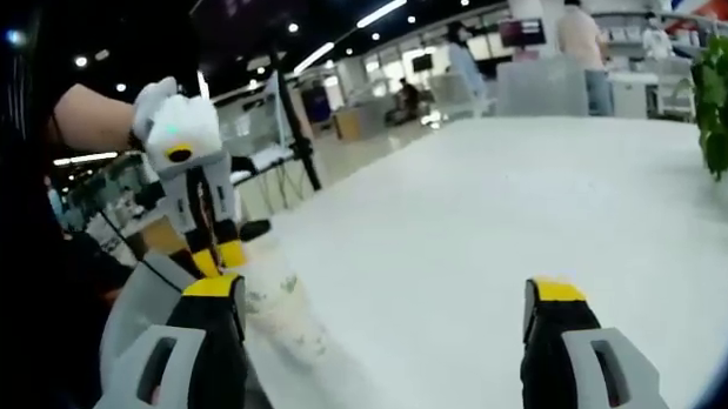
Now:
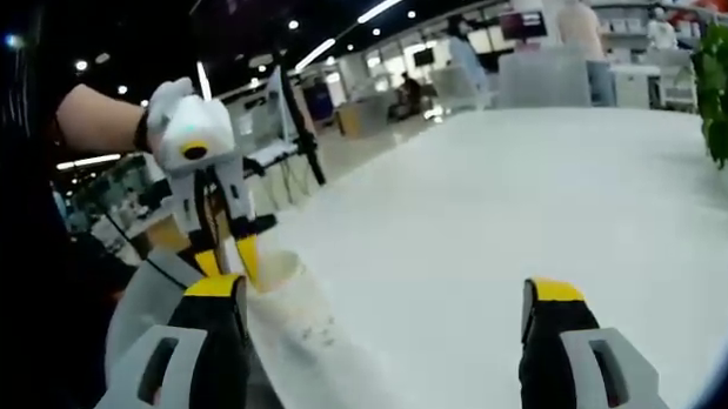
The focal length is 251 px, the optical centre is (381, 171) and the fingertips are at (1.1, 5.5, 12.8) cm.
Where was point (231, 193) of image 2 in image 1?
[217, 194]
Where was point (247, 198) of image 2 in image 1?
[233, 199]
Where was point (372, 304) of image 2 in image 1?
[365, 313]
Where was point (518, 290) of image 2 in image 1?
[519, 291]
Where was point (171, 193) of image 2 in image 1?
[164, 194]
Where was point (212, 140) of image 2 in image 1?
[197, 143]
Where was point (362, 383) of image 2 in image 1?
[355, 391]
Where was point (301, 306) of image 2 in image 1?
[294, 314]
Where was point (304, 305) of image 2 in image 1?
[297, 313]
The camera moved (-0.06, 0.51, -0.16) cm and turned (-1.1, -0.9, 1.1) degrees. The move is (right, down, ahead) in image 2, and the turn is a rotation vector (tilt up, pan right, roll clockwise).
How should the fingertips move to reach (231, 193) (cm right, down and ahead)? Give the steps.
In image 1: (217, 194)
Lens distortion: too large to triangulate
Depth ≈ 21.7 cm
Right of the camera ≈ -15.1 cm
Down from the camera ≈ 2.2 cm
Offset = (right, down, depth) − fingertips = (-15.1, 2.2, 21.7) − (1.1, 5.5, 12.8) = (-16.2, -3.3, 8.9) cm
Between the fingers? no
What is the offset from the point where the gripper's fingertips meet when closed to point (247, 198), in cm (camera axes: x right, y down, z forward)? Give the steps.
In image 1: (233, 199)
Lens distortion: too large to triangulate
Depth ≈ 22.5 cm
Right of the camera ≈ -13.5 cm
Down from the camera ≈ 2.7 cm
Offset = (right, down, depth) − fingertips = (-13.5, 2.7, 22.5) − (1.1, 5.5, 12.8) = (-14.6, -2.8, 9.7) cm
Between the fingers? no
